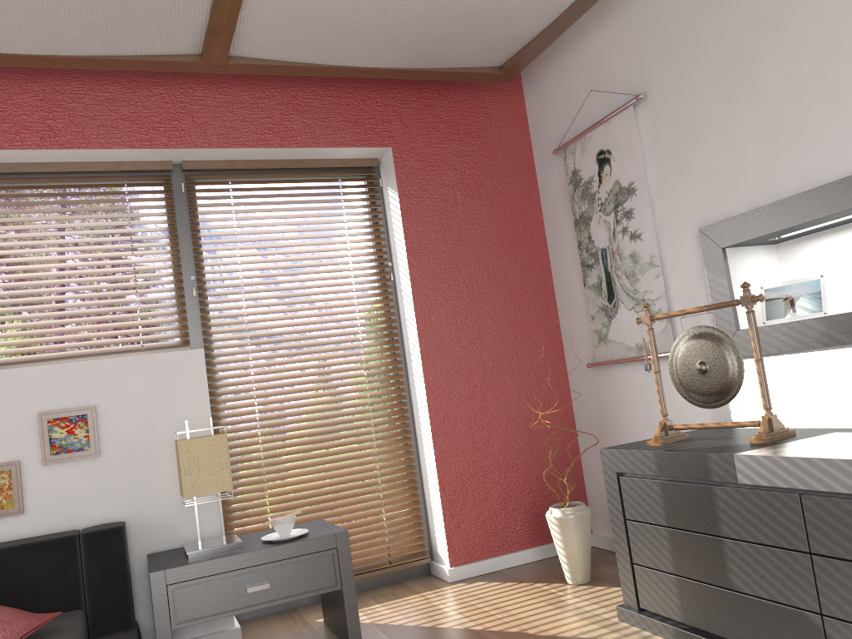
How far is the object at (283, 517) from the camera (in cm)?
279.3
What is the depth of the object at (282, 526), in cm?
280.7
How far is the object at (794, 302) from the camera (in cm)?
263.7
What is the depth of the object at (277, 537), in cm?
280.4
